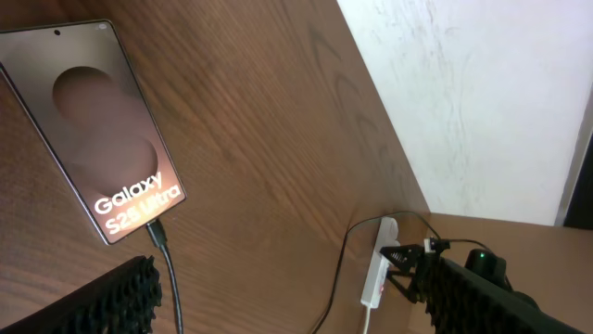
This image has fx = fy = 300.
For the TCP to aim directly at the phone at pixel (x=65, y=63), the required in-plane correction is sixteen centimetres left and five centimetres up.
The photo places the phone at a depth of twenty-one centimetres.
